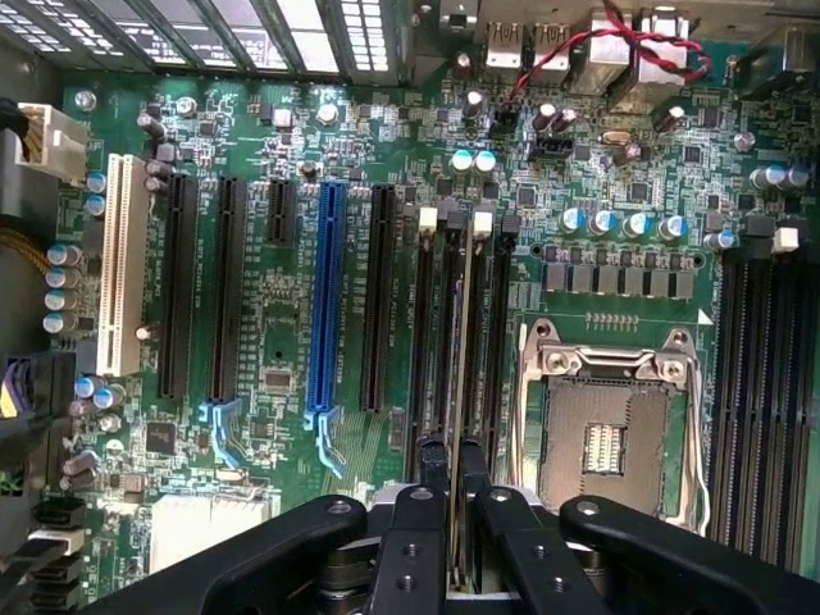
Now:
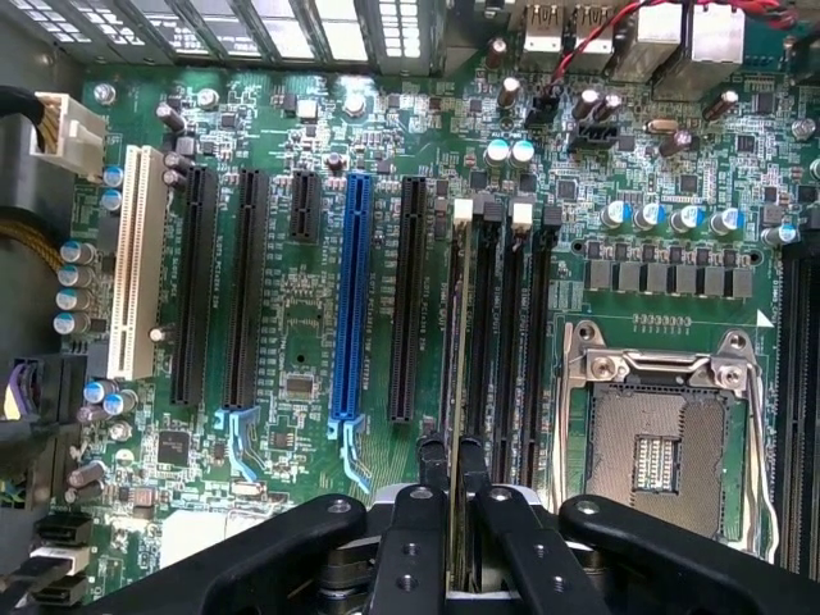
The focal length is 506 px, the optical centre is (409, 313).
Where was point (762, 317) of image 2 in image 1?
[703, 315]
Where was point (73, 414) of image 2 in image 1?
[65, 408]
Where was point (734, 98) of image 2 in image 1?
[680, 113]
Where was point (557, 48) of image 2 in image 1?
[517, 64]
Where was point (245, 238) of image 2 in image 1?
[224, 242]
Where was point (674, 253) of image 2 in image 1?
[625, 256]
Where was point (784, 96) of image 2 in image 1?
[728, 110]
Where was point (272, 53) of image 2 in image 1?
[247, 64]
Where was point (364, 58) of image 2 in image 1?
[335, 70]
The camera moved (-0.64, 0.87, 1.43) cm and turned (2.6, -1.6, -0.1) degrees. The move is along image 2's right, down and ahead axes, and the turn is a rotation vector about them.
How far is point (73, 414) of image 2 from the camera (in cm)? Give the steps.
Match in image 1: (65, 408)
Lens distortion: small
Corrected for the turn = (65, 408) rotated by (-2.6, 1.6, 0.1) degrees = (82, 429)
Disparity in y = 429 − 414 = 15 px
Pixels from centre = 429 − 313 = 116 px
Depth = (focal length × move down − pixels from centre × move ahead) ÷ disparity = (506 × 0.87 − 116 × 1.43) ÷ 15 = (440.22 − 165.88) ÷ 15 = 274.34 ÷ 15 = 18.3 cm
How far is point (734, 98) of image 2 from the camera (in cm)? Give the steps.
Match in image 1: (680, 113)
Lens distortion: small
Corrected for the turn = (680, 113) rotated by (-2.6, 1.6, 0.1) degrees = (694, 137)
Disparity in x = 694 − 734 = -40 px
Pixels from centre = 694 − 409 = 285 px
Depth = (focal length × move right − pixels from centre × move ahead) ÷ disparity = (506 × (-0.64) − 285 × 1.43) ÷ (-40) = (-323.84 − 407.55) ÷ (-40) = -731.39 ÷ (-40) = 18.3 cm
